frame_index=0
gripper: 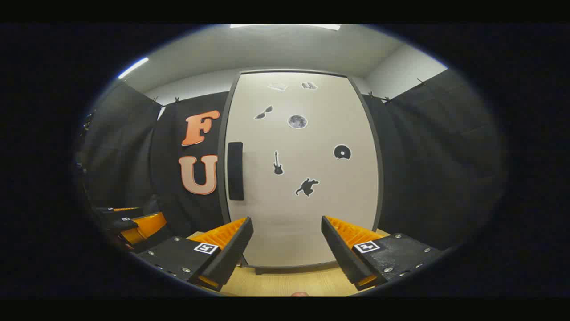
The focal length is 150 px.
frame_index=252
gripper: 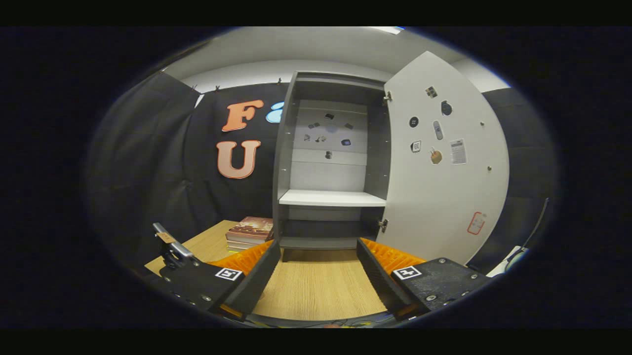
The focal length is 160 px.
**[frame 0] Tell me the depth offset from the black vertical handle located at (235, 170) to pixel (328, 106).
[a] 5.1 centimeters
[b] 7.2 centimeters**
a

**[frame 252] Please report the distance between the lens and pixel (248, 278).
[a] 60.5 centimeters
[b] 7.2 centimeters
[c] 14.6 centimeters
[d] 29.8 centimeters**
b

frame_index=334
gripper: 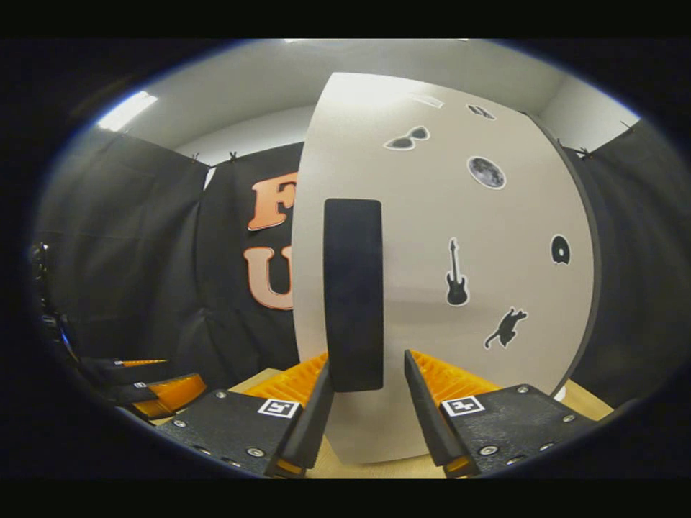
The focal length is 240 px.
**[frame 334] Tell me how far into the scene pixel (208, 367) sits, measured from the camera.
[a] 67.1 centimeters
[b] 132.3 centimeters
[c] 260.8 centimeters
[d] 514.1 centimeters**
a

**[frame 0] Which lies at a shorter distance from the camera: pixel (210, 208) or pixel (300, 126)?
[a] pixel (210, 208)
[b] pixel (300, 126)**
b

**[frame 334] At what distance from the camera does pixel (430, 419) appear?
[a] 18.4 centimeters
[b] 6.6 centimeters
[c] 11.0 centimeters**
b

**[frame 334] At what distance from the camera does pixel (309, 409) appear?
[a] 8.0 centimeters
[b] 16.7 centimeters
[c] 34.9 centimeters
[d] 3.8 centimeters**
a

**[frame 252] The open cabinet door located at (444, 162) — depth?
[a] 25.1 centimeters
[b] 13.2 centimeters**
a

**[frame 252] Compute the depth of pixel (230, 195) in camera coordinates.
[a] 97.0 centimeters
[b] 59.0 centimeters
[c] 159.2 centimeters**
a

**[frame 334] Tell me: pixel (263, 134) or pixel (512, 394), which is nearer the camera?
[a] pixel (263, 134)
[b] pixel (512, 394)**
b

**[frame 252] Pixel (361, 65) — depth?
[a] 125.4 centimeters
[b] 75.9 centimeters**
a

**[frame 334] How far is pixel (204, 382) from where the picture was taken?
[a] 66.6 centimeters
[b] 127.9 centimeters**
a

